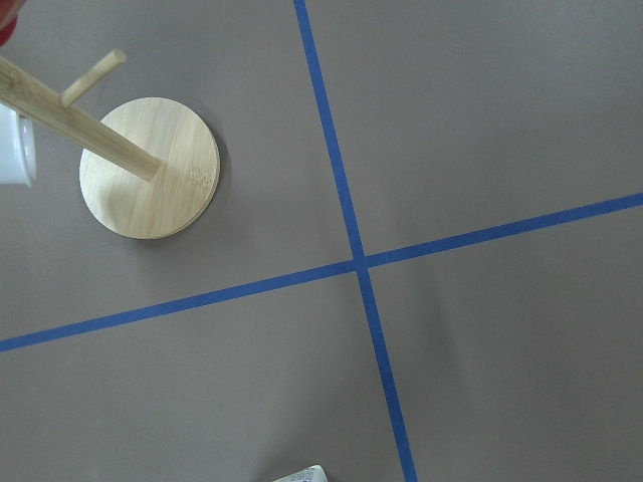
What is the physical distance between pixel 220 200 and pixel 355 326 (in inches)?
6.40

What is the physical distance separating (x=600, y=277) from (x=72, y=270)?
1.487 feet

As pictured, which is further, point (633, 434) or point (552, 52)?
point (552, 52)

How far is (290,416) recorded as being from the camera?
39.0 cm

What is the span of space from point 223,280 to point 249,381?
0.089 m

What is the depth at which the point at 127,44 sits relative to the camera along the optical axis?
1.458ft

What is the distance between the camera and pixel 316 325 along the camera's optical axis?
39.6 centimetres

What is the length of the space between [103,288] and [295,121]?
0.229 meters

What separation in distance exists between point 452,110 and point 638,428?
293mm

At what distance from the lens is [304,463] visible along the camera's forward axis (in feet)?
1.260

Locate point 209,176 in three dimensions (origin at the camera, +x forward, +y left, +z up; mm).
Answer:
(408, 98, 59)

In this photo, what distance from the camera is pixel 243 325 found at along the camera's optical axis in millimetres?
402

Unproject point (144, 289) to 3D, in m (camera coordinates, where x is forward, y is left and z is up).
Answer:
(0.416, 0.158, -0.041)

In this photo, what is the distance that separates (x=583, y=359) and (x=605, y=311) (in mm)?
42

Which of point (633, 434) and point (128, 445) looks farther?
point (128, 445)

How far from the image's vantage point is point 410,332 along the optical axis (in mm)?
387

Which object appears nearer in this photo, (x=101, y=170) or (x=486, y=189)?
(x=486, y=189)

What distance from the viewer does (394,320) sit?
0.389m

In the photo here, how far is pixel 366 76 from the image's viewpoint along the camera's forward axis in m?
0.415

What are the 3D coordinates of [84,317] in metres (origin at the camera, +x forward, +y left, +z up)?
(0.419, 0.213, -0.066)

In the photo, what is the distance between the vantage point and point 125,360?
1.346 feet
